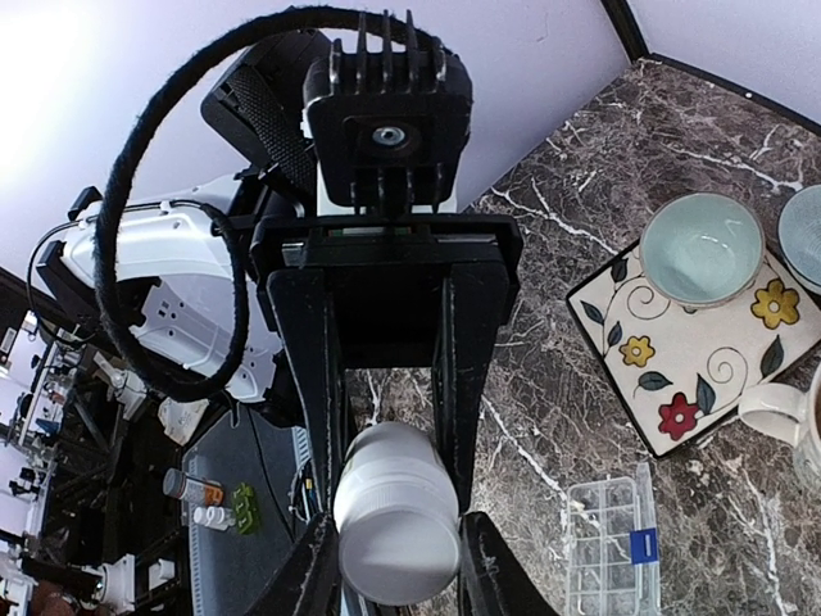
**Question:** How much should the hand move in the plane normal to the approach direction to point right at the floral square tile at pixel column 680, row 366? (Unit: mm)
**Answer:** 258 to the right, 109 down

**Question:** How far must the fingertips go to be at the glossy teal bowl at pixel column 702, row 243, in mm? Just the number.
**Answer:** 402

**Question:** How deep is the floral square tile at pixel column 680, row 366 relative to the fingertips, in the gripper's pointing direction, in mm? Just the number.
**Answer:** 229

